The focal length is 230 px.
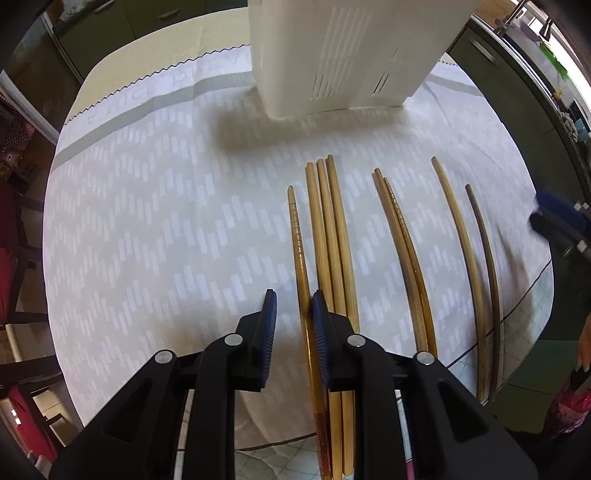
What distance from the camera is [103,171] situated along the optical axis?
133 millimetres

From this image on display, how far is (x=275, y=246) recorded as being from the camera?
0.14 m

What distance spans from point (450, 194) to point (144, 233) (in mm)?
236

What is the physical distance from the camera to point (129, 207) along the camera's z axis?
13.1 cm

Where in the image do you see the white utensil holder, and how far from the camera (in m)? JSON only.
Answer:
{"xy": [347, 55], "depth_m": 0.099}

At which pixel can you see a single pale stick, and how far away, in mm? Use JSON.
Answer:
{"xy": [467, 253], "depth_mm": 148}

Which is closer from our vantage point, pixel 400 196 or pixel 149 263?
pixel 149 263

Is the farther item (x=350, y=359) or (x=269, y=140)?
(x=269, y=140)

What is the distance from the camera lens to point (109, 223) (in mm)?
127

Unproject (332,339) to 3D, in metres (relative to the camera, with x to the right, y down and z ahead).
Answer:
(0.015, 0.037, 0.079)

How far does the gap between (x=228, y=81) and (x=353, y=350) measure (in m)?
0.21

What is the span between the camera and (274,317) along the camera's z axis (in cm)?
11.5

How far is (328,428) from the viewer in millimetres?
113

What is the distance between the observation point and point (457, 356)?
13.2 centimetres

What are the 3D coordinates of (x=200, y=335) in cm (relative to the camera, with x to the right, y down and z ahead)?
(-5.6, 5.6, 12.1)

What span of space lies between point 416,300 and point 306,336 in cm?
7.9

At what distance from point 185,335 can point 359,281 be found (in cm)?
11.3

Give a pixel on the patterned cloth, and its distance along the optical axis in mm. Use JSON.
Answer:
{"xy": [155, 206], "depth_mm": 132}

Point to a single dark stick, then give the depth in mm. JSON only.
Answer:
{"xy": [487, 258], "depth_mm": 150}

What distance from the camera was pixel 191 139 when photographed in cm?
14.4
